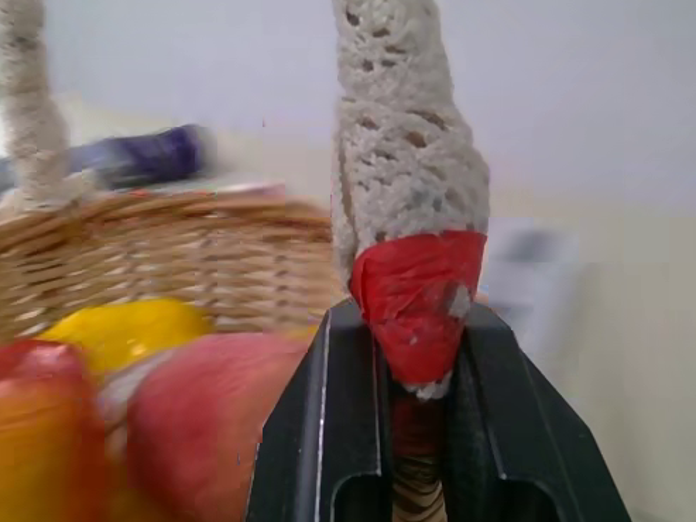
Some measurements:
Query: need width of the red-patched handle
Result: Around 14 mm.
Query: In this picture, how far from the camera is the red-patched handle?
Result: Around 67 mm.
